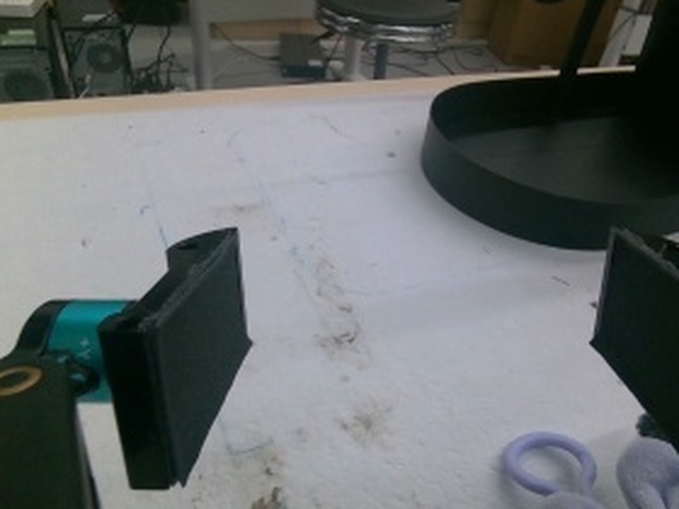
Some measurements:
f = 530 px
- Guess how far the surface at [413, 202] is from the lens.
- Approximately 29.1 centimetres.
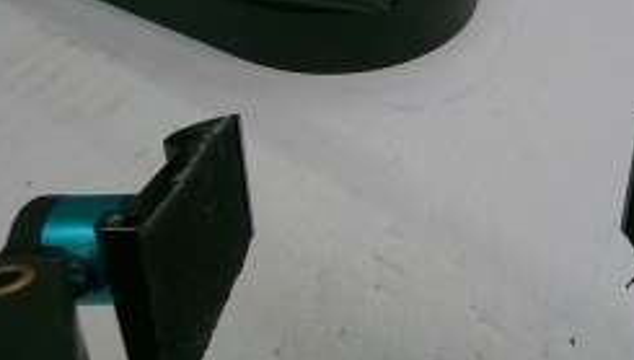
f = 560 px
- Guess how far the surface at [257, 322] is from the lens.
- Approximately 17.0 centimetres.
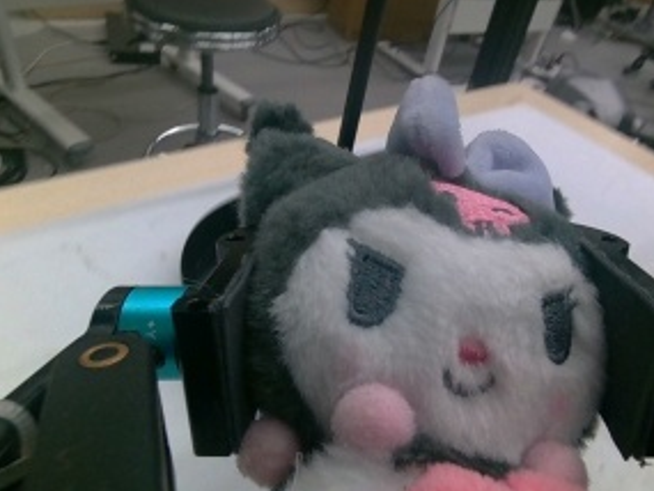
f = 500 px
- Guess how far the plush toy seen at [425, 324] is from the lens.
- Approximately 7.2 centimetres.
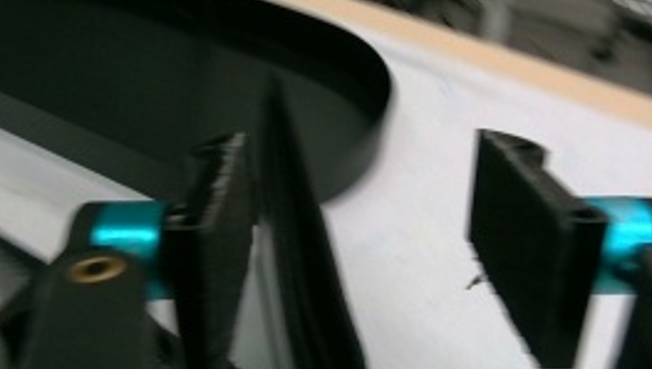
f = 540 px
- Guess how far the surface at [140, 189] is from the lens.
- Approximately 25.5 centimetres.
